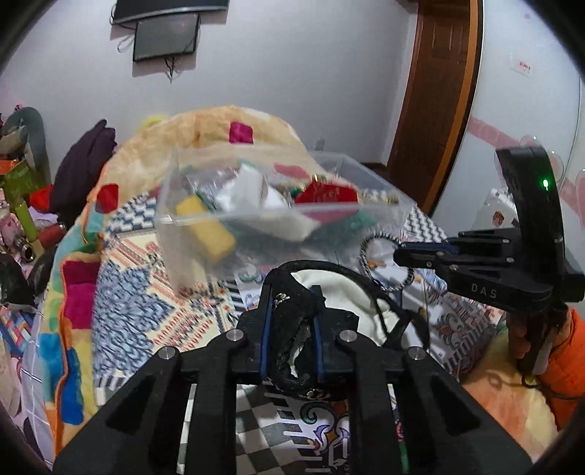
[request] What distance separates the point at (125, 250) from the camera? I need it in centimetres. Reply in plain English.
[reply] Seen from the camera, the point at (125, 250) lies at a depth of 19.4 cm.
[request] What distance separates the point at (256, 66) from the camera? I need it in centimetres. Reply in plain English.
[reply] Seen from the camera, the point at (256, 66) lies at a depth of 117.3 cm.
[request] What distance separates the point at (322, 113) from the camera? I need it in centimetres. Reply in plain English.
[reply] Seen from the camera, the point at (322, 113) lies at a depth of 161.6 cm.
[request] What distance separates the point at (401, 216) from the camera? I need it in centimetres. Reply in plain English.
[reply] Seen from the camera, the point at (401, 216) lies at a depth of 22.7 cm.
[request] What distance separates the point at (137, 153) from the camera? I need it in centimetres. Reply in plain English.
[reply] Seen from the camera, the point at (137, 153) lies at a depth of 54.6 cm.
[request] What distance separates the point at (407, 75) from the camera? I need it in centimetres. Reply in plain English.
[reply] Seen from the camera, the point at (407, 75) lies at a depth of 158.2 cm.
